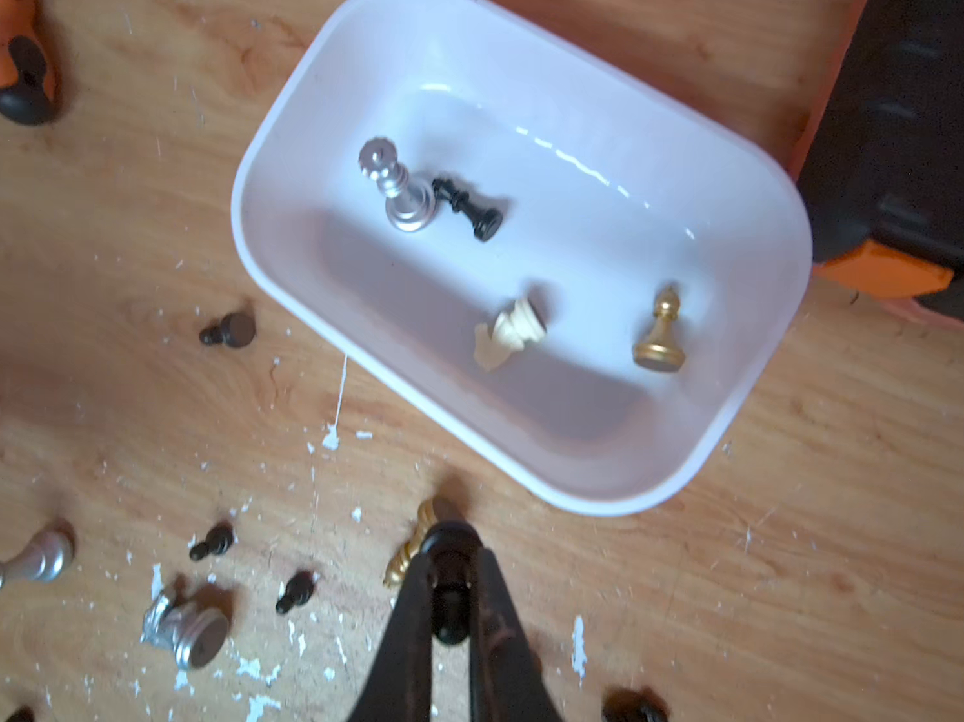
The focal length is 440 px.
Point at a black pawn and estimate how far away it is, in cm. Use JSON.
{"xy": [448, 597], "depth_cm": 9.1}
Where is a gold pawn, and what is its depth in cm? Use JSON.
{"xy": [660, 332], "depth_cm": 22.7}
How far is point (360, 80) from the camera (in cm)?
24.7
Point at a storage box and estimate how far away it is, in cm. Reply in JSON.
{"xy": [276, 151], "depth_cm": 22.5}
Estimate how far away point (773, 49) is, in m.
0.25
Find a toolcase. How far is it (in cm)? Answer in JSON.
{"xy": [955, 118], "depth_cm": 18.1}
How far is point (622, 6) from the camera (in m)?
0.26
